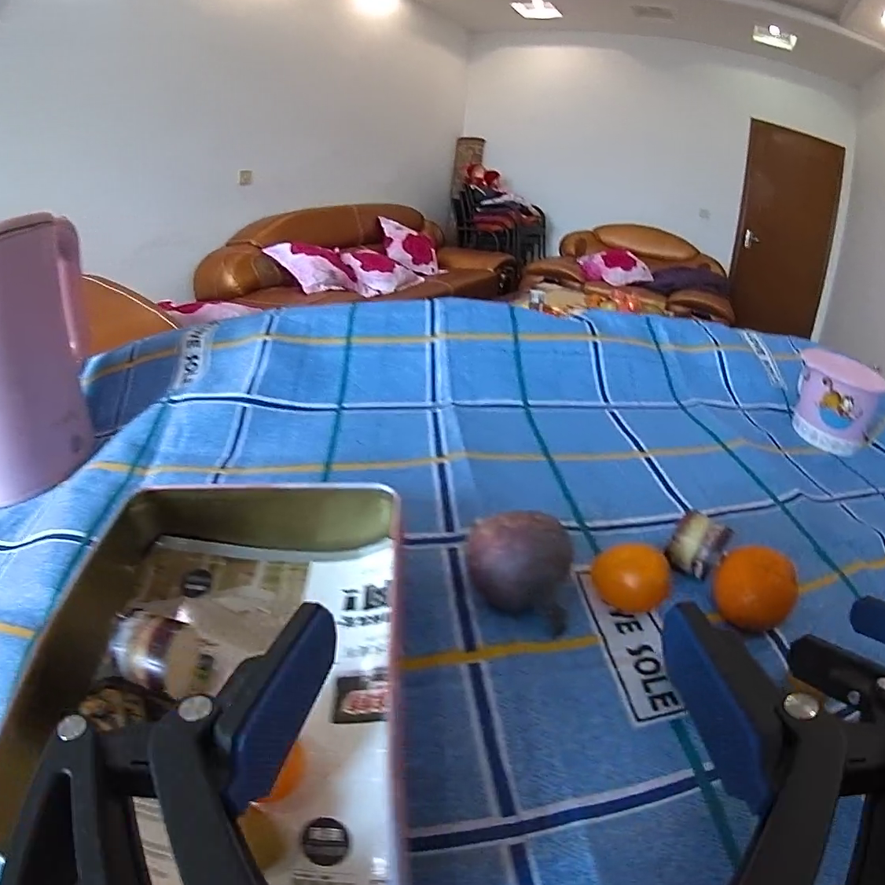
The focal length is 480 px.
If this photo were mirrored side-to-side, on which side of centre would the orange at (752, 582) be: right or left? Left
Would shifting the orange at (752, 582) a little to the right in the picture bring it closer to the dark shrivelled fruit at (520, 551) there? No
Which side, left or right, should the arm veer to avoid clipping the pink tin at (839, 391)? Left
